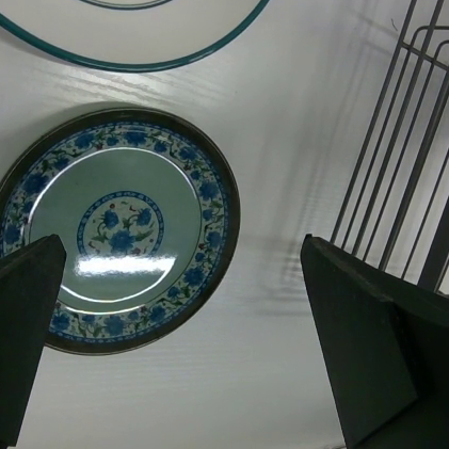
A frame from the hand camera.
The small teal patterned plate @ (134, 188): how far in front of the fingers, along the direction the hand points?
(A) 8 cm
(B) 13 cm
A

Camera view: the small teal patterned plate @ (134, 188) left or right of the gripper?
(A) left
(B) right
A

